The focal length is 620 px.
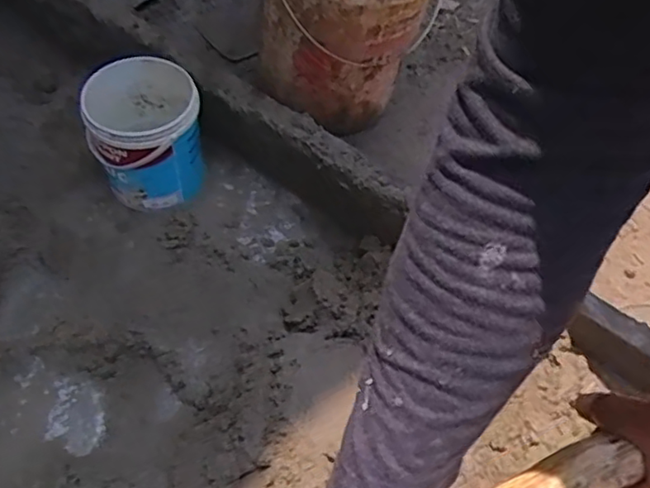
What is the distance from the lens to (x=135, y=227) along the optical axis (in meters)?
1.028

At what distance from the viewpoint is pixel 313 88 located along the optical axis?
1074mm

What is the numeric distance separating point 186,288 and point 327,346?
26.1 cm

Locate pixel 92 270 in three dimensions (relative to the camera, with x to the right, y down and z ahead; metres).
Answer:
(-0.377, 0.043, 0.988)

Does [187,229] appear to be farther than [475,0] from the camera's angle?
No

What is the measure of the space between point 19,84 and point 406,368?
1.132m

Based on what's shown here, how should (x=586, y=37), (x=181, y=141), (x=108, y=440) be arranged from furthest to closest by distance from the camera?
(x=181, y=141), (x=108, y=440), (x=586, y=37)

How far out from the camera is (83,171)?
1074 millimetres

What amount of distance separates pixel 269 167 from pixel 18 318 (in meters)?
0.478

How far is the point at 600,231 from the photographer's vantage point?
12.43 inches

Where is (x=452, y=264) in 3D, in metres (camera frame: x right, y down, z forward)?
(0.062, 0.010, 0.308)

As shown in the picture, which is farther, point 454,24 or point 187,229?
point 454,24

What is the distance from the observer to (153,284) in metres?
0.995

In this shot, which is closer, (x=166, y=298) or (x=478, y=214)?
(x=478, y=214)

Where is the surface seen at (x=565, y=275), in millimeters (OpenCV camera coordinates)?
(120, 16, 318)

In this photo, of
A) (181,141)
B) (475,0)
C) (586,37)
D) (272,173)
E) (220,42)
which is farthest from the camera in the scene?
(475,0)

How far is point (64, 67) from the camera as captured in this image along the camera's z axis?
1204mm

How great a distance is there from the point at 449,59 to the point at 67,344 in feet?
3.077

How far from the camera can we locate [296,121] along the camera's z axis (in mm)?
1004

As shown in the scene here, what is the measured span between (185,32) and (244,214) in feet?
1.528

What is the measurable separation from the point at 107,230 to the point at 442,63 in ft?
2.509

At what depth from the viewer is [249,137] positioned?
1.069m

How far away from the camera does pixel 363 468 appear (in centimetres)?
34.3
